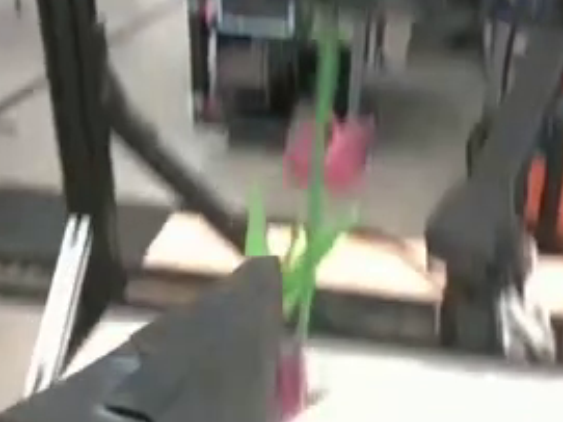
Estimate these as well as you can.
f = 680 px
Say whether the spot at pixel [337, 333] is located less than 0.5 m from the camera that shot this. No
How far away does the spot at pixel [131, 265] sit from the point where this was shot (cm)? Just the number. 74.1
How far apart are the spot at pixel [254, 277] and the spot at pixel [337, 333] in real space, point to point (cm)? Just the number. 57.7
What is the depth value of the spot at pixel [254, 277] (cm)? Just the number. 9.6
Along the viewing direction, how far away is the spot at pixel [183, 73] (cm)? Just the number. 373.9
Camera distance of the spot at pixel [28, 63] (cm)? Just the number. 365.2
